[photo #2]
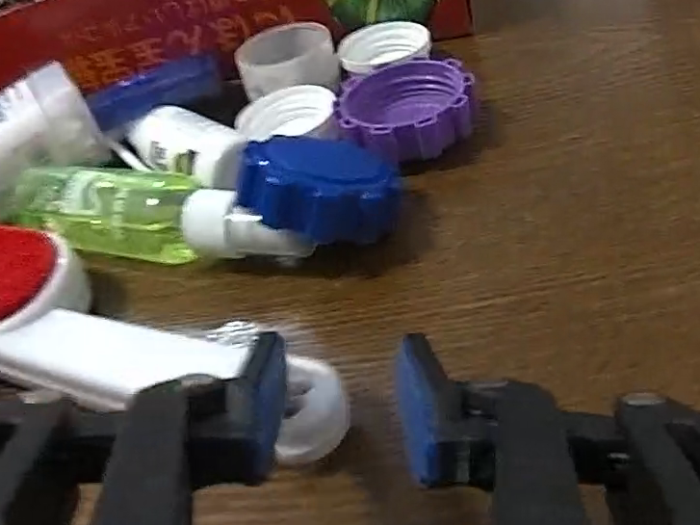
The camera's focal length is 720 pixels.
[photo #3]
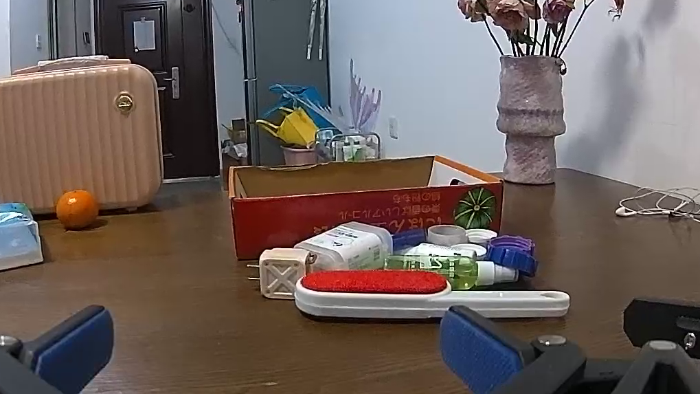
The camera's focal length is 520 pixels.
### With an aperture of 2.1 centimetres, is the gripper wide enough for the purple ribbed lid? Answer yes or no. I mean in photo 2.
No

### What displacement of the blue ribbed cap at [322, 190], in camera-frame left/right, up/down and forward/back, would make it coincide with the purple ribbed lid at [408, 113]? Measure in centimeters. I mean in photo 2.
Right: 3.1 centimetres, up: 2.8 centimetres, forward: 5.8 centimetres

